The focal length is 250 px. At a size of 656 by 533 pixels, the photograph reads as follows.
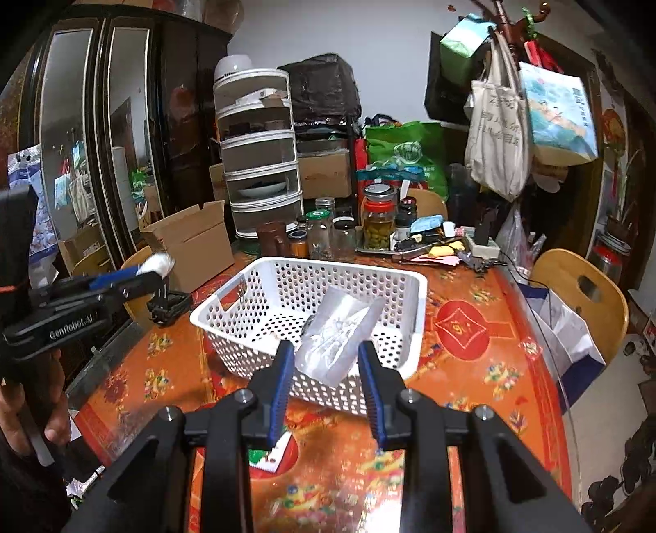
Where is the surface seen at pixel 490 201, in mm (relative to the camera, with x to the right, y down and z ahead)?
(728, -349, 897)

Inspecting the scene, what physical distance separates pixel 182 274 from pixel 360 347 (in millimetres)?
611

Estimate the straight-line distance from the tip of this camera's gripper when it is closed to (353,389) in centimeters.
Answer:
15.2

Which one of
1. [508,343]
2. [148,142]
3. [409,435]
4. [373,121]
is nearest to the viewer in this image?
[409,435]

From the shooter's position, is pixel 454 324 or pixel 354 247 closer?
pixel 454 324

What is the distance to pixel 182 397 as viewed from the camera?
1.125ft

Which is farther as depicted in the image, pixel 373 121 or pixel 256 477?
pixel 373 121

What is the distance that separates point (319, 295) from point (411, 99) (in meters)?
1.305

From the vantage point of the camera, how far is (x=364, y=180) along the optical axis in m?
1.115

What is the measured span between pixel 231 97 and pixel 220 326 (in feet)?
2.111

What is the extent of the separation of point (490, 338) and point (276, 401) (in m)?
0.460

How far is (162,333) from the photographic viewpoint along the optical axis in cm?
48.4

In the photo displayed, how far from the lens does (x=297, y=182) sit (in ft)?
2.461

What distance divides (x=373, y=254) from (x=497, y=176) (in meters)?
0.518

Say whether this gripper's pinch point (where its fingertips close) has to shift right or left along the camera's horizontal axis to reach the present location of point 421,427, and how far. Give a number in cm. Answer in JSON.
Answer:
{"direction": "right", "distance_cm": 2.6}

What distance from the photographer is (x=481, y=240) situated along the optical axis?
64.7cm

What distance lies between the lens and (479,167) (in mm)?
683

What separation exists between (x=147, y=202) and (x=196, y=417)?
6.632 ft

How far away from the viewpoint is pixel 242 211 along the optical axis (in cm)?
72.3

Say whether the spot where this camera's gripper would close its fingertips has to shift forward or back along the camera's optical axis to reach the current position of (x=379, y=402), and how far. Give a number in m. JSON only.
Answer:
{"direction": "back", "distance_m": 0.055}

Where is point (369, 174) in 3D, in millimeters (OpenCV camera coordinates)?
(207, -495, 1089)

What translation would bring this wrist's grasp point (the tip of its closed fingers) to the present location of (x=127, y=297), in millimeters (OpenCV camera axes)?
(-149, -24, 16)

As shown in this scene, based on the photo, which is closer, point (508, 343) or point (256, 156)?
point (508, 343)

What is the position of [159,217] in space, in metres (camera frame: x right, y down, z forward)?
(-1.208, -0.466, 1.507)

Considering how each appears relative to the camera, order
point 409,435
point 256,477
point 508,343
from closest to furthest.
point 409,435, point 256,477, point 508,343

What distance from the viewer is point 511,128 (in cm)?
50.9

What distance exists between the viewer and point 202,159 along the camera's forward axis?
3.688 ft
